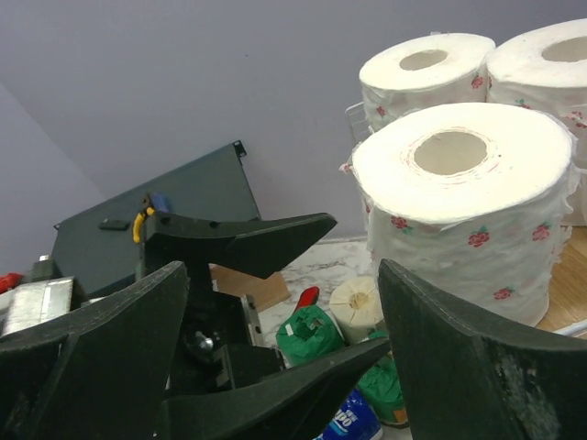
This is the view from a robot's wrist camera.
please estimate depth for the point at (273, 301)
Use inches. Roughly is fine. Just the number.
34
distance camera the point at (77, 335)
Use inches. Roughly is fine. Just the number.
3
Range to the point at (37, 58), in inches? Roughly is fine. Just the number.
32
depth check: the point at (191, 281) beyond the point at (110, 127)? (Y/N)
N.
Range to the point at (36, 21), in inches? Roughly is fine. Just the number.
30
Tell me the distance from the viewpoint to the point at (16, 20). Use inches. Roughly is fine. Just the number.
30
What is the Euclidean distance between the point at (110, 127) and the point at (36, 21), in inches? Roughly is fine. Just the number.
10
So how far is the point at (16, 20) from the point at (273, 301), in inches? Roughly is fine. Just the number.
33
